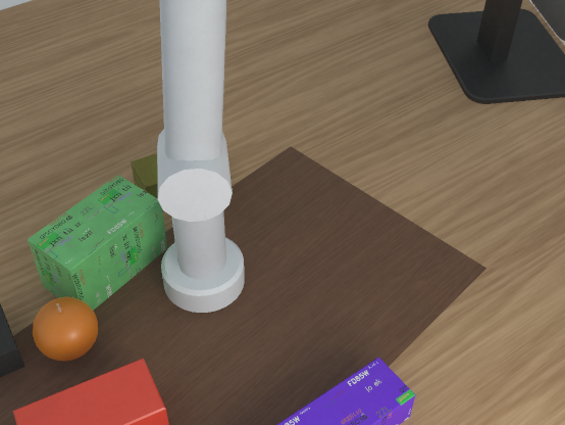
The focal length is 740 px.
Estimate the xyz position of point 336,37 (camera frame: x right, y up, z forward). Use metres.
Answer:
(0.081, 0.263, 1.115)

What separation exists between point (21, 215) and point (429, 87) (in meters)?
0.563

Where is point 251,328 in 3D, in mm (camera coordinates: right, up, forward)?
(-31, -115, 741)

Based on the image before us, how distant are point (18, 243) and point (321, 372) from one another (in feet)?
1.201

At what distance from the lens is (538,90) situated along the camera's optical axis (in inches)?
39.72

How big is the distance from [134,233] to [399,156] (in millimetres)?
356

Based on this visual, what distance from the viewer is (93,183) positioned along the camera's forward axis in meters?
0.886

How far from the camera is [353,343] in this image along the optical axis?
0.730 meters

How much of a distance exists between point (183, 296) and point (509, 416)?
12.80 inches

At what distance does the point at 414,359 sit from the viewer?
2.361 ft

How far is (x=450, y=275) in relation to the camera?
2.601ft

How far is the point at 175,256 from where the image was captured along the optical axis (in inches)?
29.90

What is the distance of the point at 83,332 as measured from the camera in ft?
2.244

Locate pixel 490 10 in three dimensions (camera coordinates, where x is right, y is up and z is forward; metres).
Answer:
(0.289, 0.281, 1.035)

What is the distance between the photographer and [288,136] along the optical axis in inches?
37.45

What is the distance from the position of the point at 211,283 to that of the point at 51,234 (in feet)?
0.539

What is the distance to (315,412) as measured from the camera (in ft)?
2.080

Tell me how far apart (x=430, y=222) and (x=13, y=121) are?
1.809 feet
